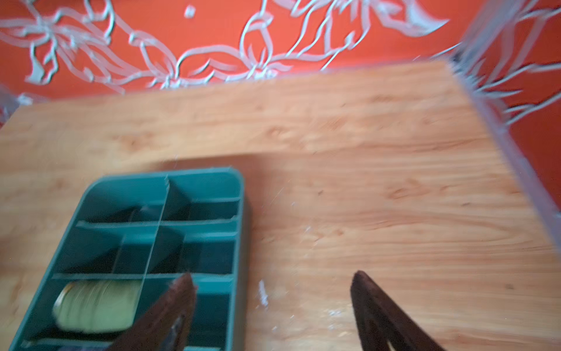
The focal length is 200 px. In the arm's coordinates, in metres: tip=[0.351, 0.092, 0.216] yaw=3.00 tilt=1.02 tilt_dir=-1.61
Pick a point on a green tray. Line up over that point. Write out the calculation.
Green tray: at (155, 225)
Going straight down, the gripper lands at: (295, 292)
Offset right in the picture ≈ -0.192 m
Offset up in the picture ≈ 0.078 m
Picture right, in the arm's axes = (cos(yaw), sin(yaw)) = (cos(3.00), sin(3.00)) = (-0.990, 0.141)
Picture up, in the arm's axes = (-sin(yaw), cos(yaw)) = (-0.141, -0.990)
Move = offset right × picture right + offset up × picture up = -0.192 × (-0.990, 0.141) + 0.078 × (-0.141, -0.990) = (0.179, -0.104) m
Target = tip + move = (0.351, 0.092) + (0.179, -0.104) = (0.530, -0.012) m
Length of the move = √(0.179² + (-0.104)²) = 0.207 m
Already lined up (within 0.02 m)? 0.207 ≥ 0.02, so no
